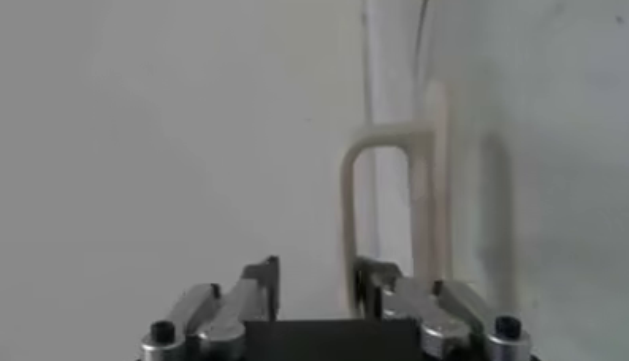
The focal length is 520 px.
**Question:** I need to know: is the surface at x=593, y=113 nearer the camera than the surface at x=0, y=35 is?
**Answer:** yes

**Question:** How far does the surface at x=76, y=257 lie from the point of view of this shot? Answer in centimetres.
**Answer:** about 61.1 cm

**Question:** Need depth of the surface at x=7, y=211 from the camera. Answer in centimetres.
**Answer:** about 59.3 cm

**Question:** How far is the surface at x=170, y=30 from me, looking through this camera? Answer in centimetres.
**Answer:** about 56.0 cm

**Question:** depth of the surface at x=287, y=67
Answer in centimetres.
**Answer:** about 57.7 cm

